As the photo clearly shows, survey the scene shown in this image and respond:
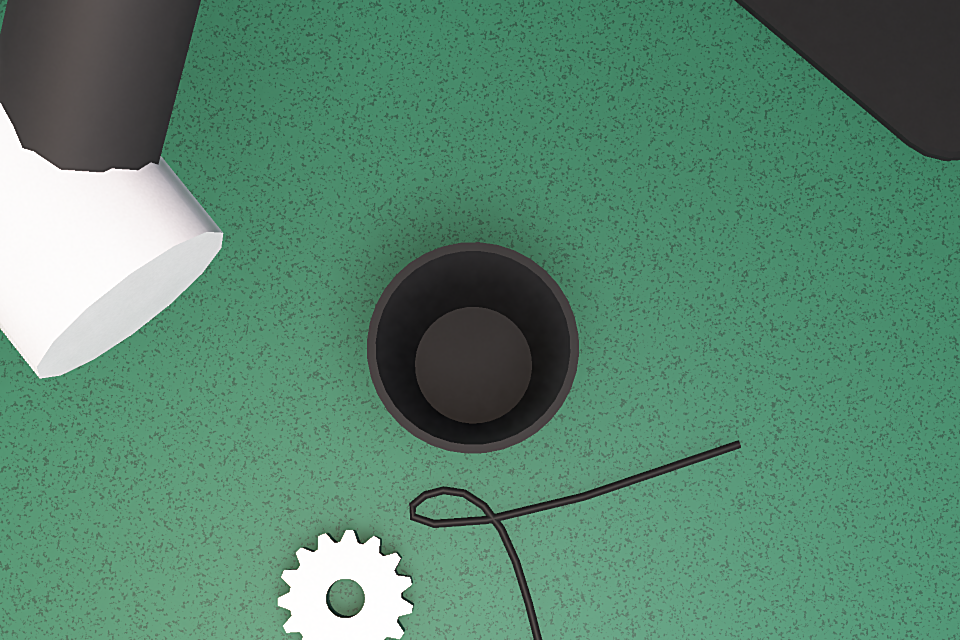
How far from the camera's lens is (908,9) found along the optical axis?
67.1 centimetres

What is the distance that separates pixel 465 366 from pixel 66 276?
11.26 inches

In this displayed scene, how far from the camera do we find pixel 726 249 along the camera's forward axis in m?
0.670

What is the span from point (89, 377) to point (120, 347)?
0.016m

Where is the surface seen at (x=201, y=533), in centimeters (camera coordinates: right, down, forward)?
(-10.5, 8.0, 65.8)

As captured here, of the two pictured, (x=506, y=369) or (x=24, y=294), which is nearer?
(x=24, y=294)

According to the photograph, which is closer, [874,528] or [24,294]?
[24,294]

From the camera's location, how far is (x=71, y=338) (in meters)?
0.403

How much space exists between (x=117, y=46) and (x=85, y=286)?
0.176ft

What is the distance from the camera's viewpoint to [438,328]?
0.663 metres

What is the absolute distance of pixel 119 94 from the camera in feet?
1.282

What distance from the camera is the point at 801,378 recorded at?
66.5 centimetres

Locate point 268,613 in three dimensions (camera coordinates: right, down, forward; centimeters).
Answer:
(-7.9, 11.0, 65.5)

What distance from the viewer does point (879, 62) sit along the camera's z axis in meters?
0.668

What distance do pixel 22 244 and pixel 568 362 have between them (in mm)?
241

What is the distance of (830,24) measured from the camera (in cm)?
67.0

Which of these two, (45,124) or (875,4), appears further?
(875,4)
